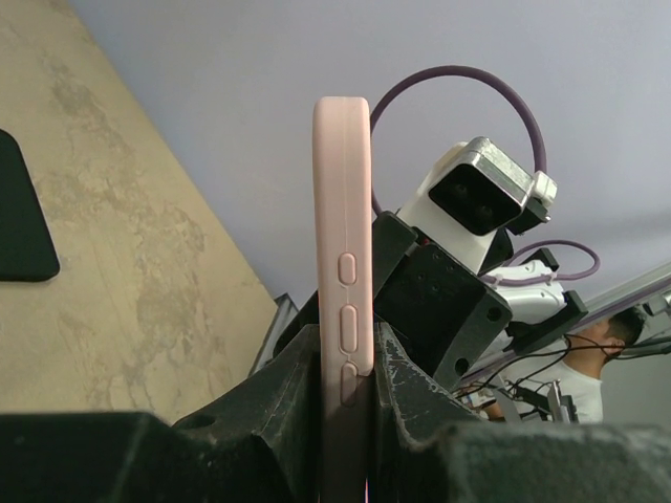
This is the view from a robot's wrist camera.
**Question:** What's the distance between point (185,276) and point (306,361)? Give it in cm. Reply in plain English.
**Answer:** The segment joining point (185,276) and point (306,361) has a length of 52.9 centimetres.

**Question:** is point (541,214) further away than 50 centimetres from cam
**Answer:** no

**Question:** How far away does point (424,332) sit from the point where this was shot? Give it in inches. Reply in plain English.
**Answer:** Along the camera's viewing axis, point (424,332) is 9.7 inches out.

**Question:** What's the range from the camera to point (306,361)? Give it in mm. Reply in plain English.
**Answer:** From the viewpoint of this photo, point (306,361) is 106 millimetres away.

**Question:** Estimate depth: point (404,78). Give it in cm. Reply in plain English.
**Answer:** In camera coordinates, point (404,78) has a depth of 70.2 centimetres.

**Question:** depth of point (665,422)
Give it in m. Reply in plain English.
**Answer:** Relative to the camera, point (665,422) sits at a depth of 2.822 metres.

